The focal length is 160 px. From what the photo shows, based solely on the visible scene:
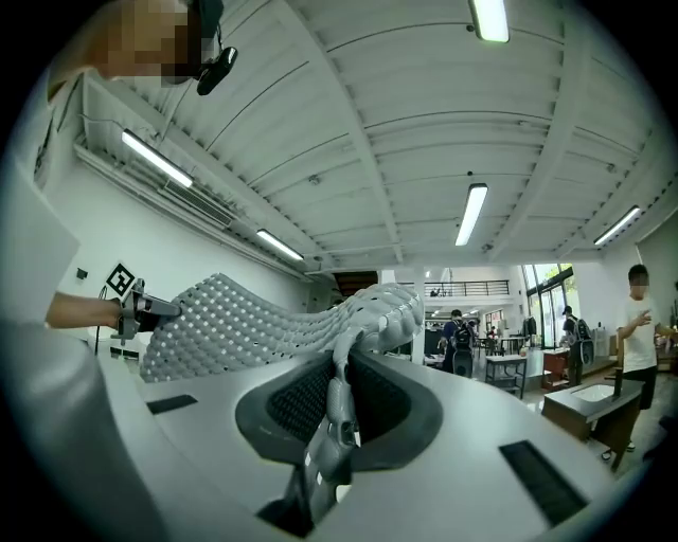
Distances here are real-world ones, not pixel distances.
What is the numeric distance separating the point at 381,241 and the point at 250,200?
7.771 feet

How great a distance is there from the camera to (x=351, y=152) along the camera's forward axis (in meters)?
1.430

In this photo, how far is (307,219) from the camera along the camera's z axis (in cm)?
264.6

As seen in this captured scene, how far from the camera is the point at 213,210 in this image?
2147mm

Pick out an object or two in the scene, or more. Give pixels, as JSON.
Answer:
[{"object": "mat", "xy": [254, 318]}]

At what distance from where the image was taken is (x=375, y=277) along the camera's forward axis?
168.10 inches

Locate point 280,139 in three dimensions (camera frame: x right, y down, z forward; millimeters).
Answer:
(-632, -1360, 1315)

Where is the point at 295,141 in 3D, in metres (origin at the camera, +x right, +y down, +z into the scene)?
(-0.477, -1.333, 1.345)

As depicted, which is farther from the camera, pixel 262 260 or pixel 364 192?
pixel 262 260

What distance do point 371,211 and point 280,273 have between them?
3324 millimetres

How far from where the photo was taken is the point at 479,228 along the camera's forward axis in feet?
6.917

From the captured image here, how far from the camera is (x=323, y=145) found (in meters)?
1.379

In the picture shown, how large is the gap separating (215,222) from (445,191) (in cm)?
362.2

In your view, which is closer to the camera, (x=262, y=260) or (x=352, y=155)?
(x=352, y=155)

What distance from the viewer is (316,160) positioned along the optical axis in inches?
61.22

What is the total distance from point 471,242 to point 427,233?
988 mm

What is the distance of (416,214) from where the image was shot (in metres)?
2.167

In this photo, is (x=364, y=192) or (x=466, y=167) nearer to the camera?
(x=466, y=167)
